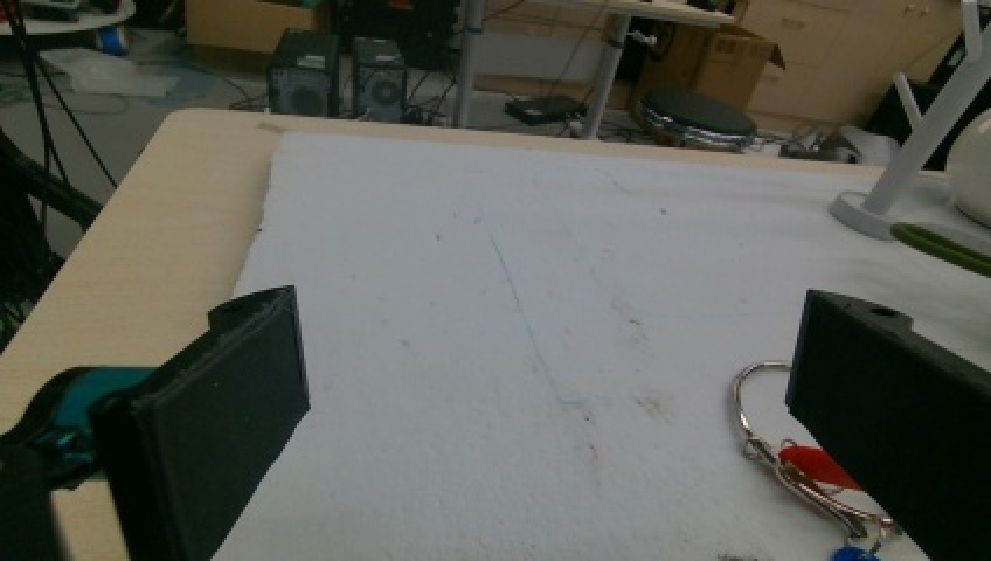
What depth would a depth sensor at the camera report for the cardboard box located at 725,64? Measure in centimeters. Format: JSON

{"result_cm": 209.8}

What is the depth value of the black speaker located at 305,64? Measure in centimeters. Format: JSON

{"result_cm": 136.6}

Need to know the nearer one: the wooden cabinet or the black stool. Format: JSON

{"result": "black stool"}

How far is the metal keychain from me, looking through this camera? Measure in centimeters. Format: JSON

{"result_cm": 19.5}

